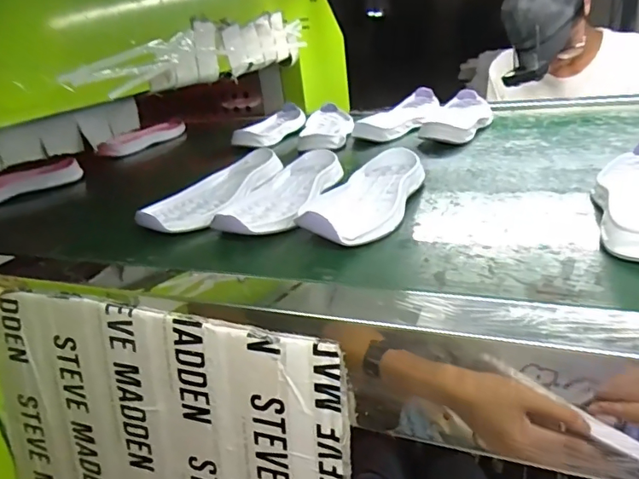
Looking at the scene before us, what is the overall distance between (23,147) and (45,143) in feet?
0.092

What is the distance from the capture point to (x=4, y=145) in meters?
0.487

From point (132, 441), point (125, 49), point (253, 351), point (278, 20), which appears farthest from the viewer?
point (278, 20)

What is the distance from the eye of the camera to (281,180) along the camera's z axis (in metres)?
0.595

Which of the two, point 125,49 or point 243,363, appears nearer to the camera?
point 243,363

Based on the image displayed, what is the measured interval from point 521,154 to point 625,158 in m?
0.132

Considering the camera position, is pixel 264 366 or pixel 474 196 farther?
pixel 474 196

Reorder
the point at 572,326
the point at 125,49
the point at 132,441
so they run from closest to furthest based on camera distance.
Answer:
the point at 572,326 → the point at 132,441 → the point at 125,49

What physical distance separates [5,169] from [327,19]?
857mm

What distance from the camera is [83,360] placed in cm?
40.9

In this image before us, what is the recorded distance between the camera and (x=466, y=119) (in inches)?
29.90

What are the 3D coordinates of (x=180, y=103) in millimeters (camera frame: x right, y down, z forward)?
(-325, -318, 1164)

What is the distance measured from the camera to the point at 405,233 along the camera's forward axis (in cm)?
43.5

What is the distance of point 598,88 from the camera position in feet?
4.326

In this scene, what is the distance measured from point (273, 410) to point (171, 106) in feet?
3.147

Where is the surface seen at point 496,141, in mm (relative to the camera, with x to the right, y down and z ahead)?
(243, -136, 692)

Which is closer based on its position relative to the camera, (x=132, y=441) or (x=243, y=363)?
(x=243, y=363)

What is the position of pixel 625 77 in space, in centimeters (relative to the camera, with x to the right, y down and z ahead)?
(78.3, -41.6, 129.2)

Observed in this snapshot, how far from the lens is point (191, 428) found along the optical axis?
0.378 meters

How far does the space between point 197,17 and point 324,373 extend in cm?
58.7

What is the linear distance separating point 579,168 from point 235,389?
1.412 feet

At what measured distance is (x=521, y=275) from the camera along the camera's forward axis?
348 mm

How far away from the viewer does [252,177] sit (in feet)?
1.927
